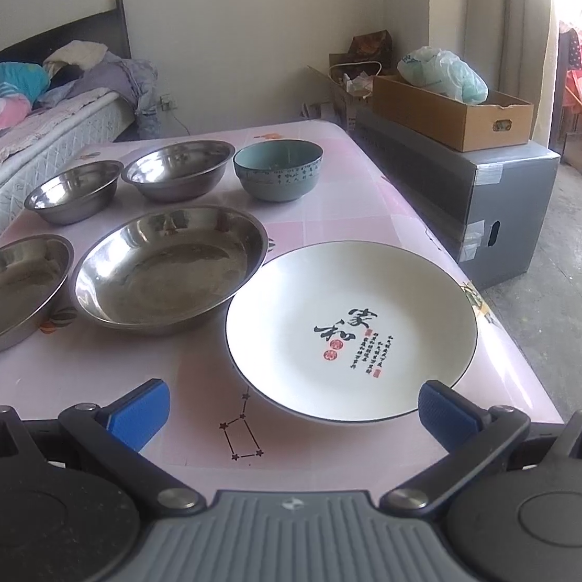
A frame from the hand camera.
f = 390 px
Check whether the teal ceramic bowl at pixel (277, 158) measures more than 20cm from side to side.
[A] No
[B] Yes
A

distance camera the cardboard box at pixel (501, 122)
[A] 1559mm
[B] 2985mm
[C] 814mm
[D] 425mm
C

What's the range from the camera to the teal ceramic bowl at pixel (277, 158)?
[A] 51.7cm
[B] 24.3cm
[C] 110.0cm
A

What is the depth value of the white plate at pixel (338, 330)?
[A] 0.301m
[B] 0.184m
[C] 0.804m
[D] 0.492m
A

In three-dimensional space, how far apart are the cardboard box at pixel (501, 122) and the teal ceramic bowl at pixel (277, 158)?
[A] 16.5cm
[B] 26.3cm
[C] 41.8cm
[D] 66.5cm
D

